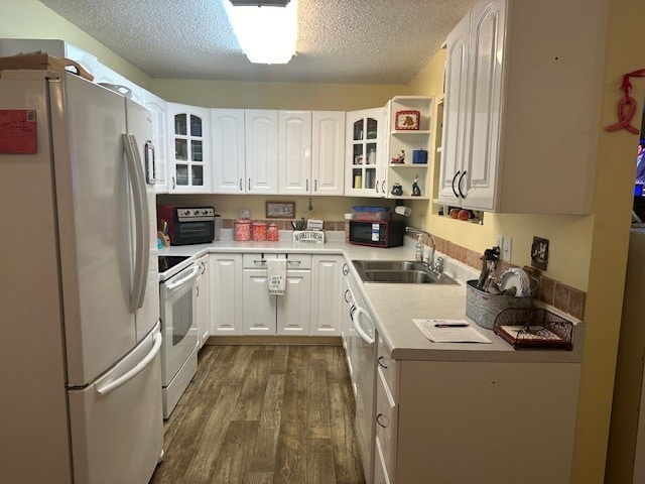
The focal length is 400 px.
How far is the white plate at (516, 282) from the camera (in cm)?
155.9
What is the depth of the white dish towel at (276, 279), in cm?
345.9
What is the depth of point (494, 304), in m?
1.530
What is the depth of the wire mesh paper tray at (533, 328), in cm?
144.2
